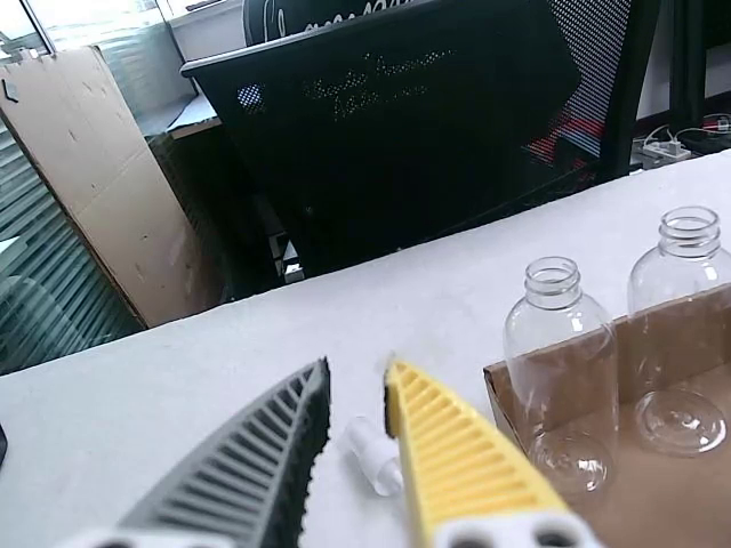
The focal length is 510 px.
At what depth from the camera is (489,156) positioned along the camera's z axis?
23.94 inches

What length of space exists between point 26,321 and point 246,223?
101.5cm

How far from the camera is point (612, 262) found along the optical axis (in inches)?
14.43

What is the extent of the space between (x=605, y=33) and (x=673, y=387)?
16.28 inches

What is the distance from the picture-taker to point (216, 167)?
70.39 inches

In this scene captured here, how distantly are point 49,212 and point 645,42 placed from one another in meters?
1.04

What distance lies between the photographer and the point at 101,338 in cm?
113.8

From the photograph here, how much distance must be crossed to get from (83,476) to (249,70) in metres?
0.37

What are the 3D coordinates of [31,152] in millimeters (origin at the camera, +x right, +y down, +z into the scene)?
(-604, -223, 931)

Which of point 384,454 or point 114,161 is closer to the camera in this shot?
point 384,454

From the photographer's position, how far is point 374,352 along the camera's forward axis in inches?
14.19

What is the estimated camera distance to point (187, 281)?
4.608 ft

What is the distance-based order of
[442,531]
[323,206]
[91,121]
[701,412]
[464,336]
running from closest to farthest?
[442,531]
[701,412]
[464,336]
[323,206]
[91,121]

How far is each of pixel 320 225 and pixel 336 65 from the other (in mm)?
227

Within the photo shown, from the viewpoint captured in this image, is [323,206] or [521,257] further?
[323,206]

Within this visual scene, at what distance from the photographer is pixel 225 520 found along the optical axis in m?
0.08

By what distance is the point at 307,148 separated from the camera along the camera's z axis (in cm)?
57.4

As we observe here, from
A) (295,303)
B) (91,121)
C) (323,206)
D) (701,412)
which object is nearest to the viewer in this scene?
(701,412)

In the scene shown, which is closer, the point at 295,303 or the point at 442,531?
the point at 442,531

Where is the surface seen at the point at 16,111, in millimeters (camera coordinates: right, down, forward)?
(-624, -294, 919)

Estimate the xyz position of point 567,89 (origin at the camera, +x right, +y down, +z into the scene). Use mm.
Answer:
(219, -204, 566)

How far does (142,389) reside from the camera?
0.40m

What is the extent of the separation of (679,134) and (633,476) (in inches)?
82.99
